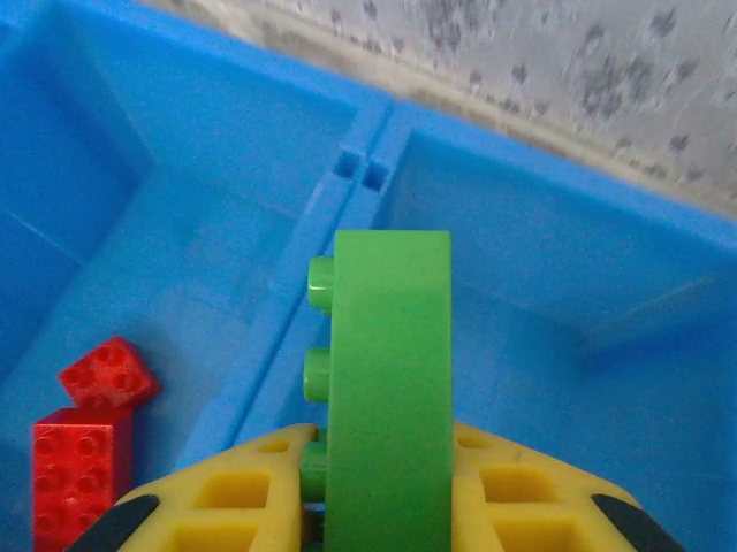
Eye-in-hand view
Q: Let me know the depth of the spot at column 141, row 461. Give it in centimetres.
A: 21.8 centimetres
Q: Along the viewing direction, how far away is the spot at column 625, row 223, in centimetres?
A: 16.9 centimetres
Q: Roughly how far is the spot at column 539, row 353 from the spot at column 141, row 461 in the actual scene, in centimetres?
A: 21.5 centimetres
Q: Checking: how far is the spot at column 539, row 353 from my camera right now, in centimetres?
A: 25.2 centimetres
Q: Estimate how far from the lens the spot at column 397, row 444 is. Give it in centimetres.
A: 6.9 centimetres
